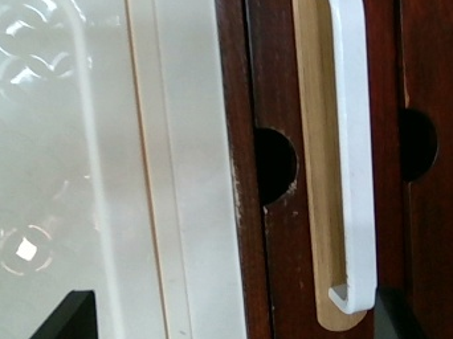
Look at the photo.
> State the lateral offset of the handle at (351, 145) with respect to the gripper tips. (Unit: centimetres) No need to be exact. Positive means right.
5
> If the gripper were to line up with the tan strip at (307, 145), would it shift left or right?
right
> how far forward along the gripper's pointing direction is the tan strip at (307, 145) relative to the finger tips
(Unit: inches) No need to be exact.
4
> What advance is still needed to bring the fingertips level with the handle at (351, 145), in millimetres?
81
